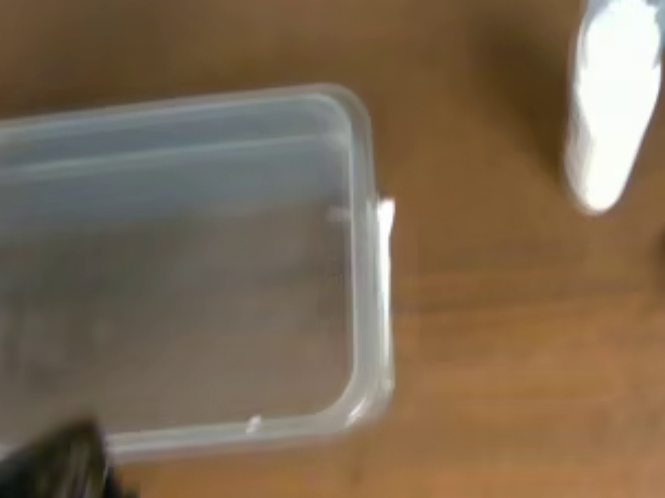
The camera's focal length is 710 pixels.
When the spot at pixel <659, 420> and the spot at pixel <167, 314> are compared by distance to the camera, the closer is the spot at pixel <659, 420>.
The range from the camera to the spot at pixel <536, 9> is 381mm.
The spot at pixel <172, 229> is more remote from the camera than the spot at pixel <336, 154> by 70mm.
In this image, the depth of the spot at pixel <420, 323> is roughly 348mm.
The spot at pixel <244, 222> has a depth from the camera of 388mm.
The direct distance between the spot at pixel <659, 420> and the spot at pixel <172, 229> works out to 262mm.
